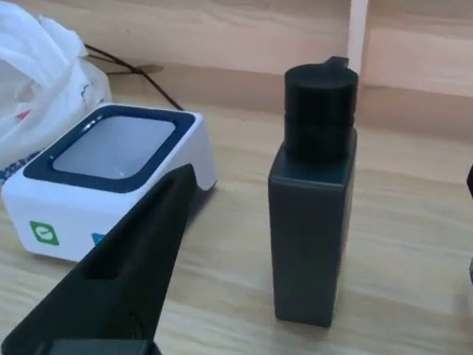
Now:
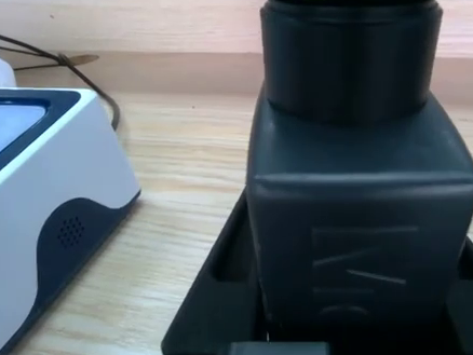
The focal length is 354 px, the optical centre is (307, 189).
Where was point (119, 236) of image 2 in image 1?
[205, 209]
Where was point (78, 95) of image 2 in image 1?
[193, 117]
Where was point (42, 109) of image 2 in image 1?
[173, 125]
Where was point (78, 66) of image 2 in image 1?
[150, 75]
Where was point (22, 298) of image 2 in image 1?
hidden
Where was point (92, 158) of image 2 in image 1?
[198, 157]
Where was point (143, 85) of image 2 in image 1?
[202, 97]
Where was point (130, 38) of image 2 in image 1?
[188, 54]
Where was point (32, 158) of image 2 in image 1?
[176, 156]
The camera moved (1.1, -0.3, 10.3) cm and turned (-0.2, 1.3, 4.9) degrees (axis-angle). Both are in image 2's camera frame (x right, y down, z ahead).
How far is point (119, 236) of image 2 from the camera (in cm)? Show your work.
Same point in image 1: (205, 209)
Lens distortion: small
Without the rotation = (205, 209) rotated by (0.2, -1.3, -4.9) degrees = (198, 217)
Shift in x = 198 - 119 = 79 px
Pixels from centre = 198 - 307 = -109 px
Depth = (focal length * move right - pixels from centre * move ahead) / shift = (354 * 1.1 - (-109) * 10.3) / 79 = (389.4 - (-1122.7)) / 79 = 1512.1 / 79 = 19.1 cm
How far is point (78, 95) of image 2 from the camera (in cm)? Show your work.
Same point in image 1: (193, 117)
Lens distortion: small
Without the rotation = (193, 117) rotated by (0.2, -1.3, -4.9) degrees = (178, 126)
Shift in x = 178 - 78 = 100 px
Pixels from centre = 178 - 307 = -129 px
Depth = (focal length * move right - pixels from centre * move ahead) / shift = (354 * 1.1 - (-129) * 10.3) / 100 = (389.4 - (-1328.7)) / 100 = 1718.1 / 100 = 17.2 cm
